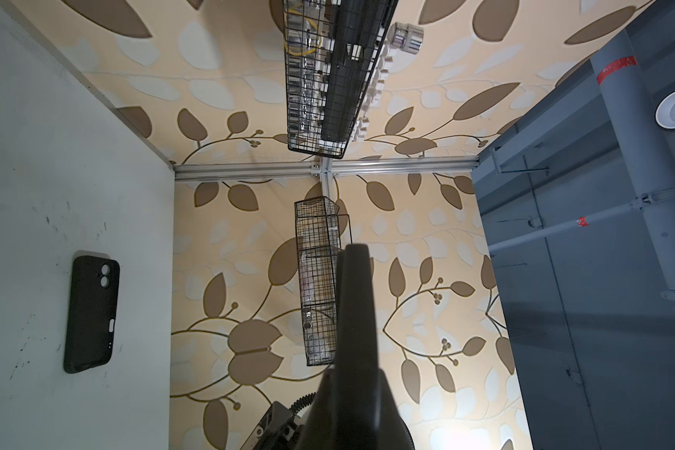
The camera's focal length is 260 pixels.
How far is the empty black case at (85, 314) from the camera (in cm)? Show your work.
Physical span: about 7.1 cm
Edge pixels: (68, 313), (116, 317)
Apparent span = sqrt((116 - 68)^2 + (317 - 313)^2) = 48 px
Distance = focal length * physical span / apparent span = 260 * 7.1 / 48 = 38.5 cm
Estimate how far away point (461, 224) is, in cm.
88.5
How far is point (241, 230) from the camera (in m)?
0.76
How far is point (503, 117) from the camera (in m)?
0.71
